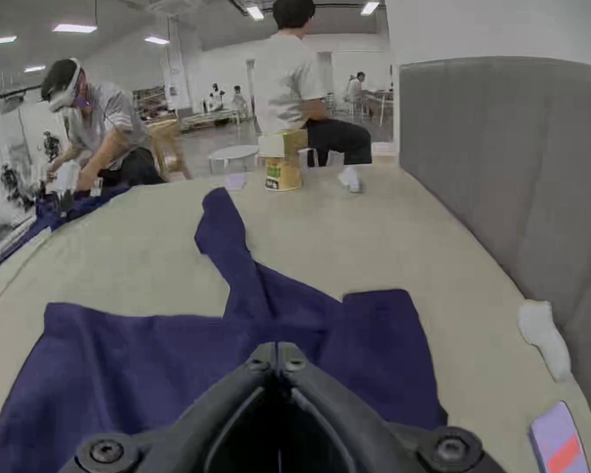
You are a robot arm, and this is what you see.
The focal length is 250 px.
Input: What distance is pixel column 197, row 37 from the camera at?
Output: Approximately 626.8 cm
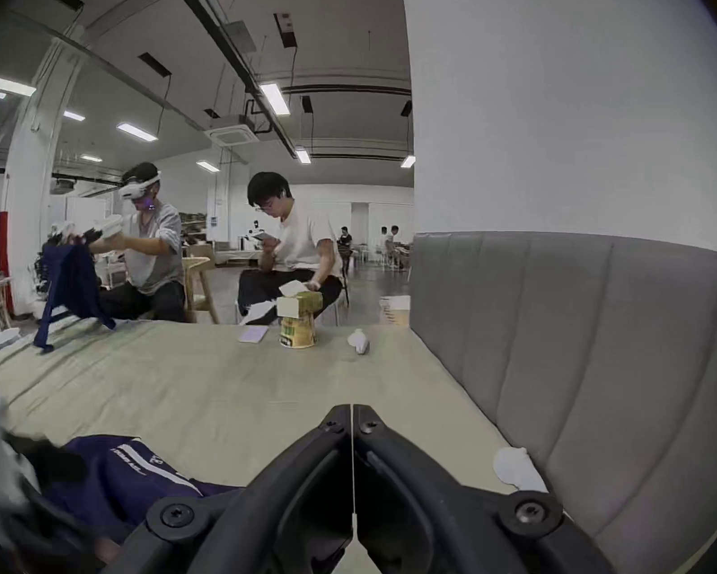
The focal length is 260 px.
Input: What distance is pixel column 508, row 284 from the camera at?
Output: Approximately 41.5 cm
